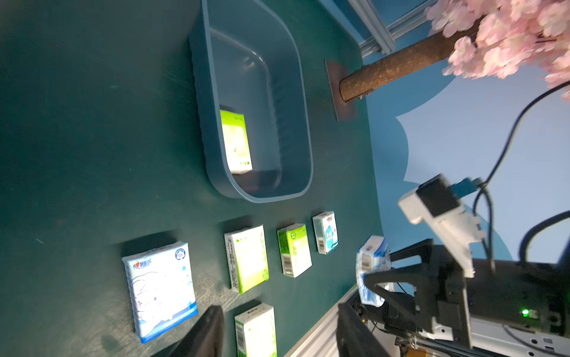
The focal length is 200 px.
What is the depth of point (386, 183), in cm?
69.8
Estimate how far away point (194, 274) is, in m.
0.23
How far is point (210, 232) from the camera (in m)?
0.25
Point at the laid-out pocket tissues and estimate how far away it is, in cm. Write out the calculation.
Pixel: (159, 287)
Opposite edges: (154, 248), (169, 329)
Size in pixels = √((169 - 154)² + (329 - 248)²) = 82 px
Physical size ≈ 7.3 cm
Distance = focal length × physical size / size in pixels = 200 × 7.3 / 82 = 17.8 cm
